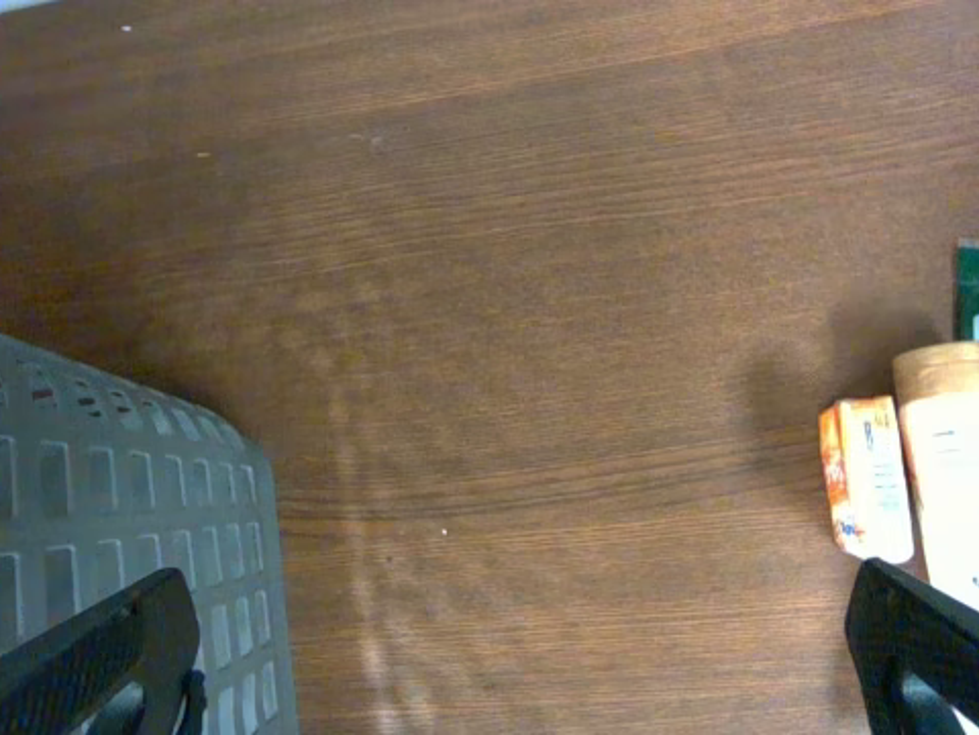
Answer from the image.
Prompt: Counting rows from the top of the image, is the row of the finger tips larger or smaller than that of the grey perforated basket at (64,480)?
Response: The row number is larger for the finger tips.

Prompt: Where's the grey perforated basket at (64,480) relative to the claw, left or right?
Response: Easy: left.

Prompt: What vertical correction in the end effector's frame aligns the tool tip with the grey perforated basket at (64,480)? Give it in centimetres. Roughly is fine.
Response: Move 6 cm down.

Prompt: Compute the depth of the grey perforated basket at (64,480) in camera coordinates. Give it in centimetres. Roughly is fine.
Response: Approximately 23 cm.

